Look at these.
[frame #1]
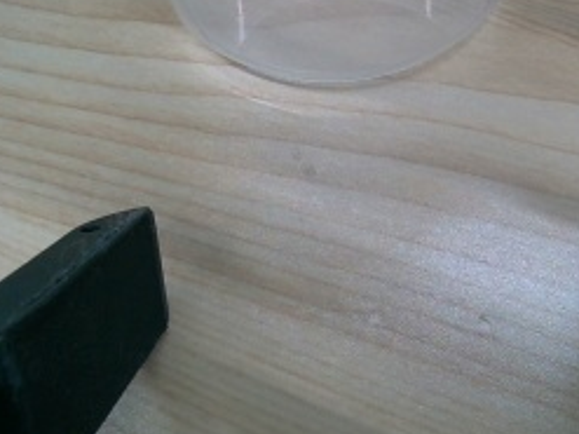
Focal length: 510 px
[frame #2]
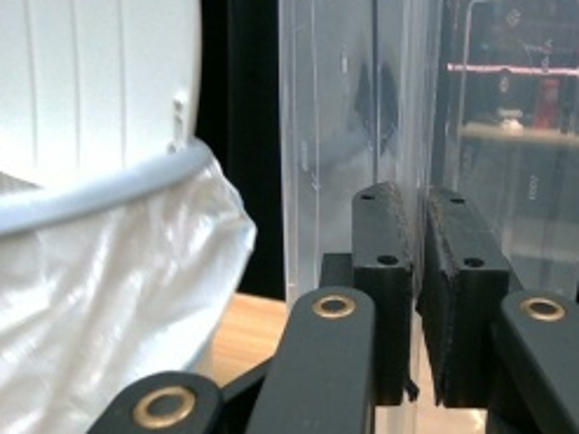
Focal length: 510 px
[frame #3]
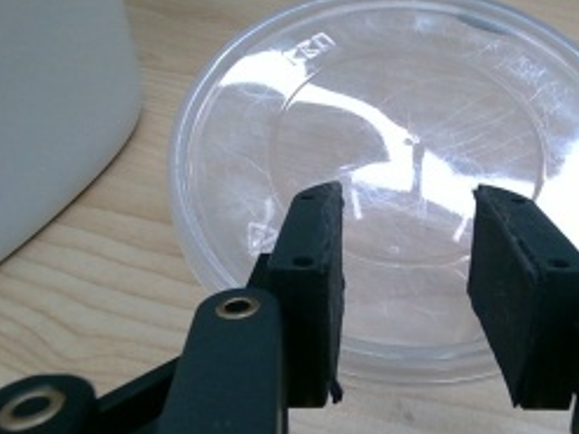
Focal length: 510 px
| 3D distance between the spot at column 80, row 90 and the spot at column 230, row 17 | 16.0 cm |
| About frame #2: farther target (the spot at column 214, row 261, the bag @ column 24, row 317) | The spot at column 214, row 261 |
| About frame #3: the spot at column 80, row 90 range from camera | 20.8 cm |
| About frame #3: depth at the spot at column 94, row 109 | 21.8 cm |
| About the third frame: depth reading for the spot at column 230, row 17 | 34.0 cm |
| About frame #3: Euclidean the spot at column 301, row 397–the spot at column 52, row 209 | 16.2 cm |
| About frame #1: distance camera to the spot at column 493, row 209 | 10.1 cm |
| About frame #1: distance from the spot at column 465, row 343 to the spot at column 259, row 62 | 7.9 cm |
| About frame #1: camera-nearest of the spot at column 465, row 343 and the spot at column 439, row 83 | The spot at column 465, row 343 |
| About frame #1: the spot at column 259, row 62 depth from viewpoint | 12.4 cm |
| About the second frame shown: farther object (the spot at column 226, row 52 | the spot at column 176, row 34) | The spot at column 226, row 52 |
